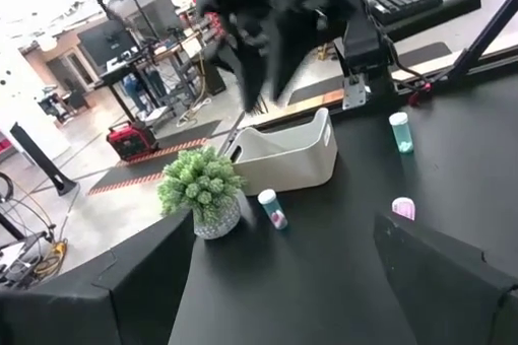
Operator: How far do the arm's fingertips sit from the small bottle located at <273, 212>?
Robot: approximately 15.3 inches
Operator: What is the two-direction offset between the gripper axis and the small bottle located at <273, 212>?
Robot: right: 0.6 inches, down: 7.1 inches
